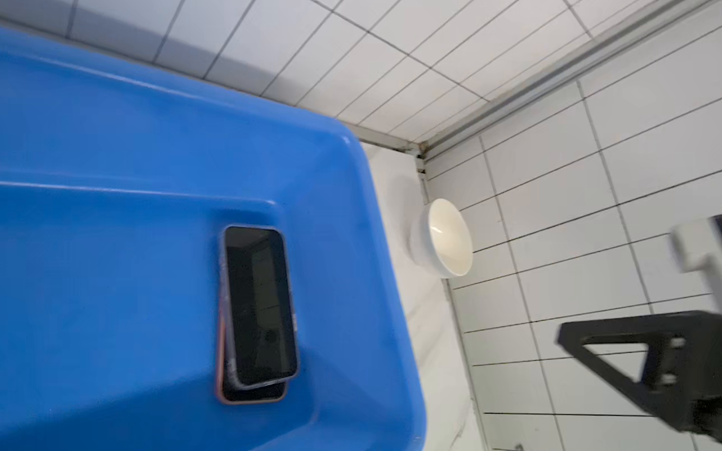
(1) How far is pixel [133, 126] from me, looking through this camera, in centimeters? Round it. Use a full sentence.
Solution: The camera is separated from pixel [133, 126] by 27 cm.
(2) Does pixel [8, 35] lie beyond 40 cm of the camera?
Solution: No
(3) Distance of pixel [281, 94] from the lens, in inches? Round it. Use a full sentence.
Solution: Looking through the camera, pixel [281, 94] is about 20 in away.
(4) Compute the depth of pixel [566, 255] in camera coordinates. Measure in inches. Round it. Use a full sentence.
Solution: The range from the camera to pixel [566, 255] is 24 in.
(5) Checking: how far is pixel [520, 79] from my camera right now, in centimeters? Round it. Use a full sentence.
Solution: Pixel [520, 79] lies at roughly 65 cm from the camera.
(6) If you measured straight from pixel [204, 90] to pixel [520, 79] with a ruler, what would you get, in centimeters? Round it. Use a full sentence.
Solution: A straight line from pixel [204, 90] to pixel [520, 79] would be 54 cm long.
